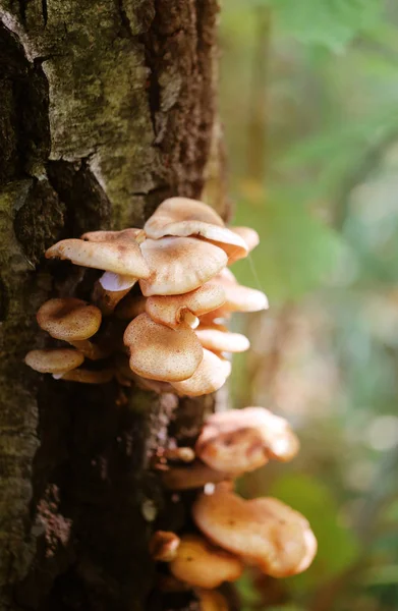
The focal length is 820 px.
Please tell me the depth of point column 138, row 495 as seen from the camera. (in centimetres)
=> 41.0 centimetres.
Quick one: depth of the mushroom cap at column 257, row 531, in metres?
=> 0.408 metres.
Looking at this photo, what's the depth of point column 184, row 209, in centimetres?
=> 36.6 centimetres.
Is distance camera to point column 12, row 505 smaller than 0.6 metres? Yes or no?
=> Yes.
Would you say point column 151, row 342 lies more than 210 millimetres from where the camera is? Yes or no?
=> Yes.
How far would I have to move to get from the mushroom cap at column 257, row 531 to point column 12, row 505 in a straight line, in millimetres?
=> 120 millimetres.
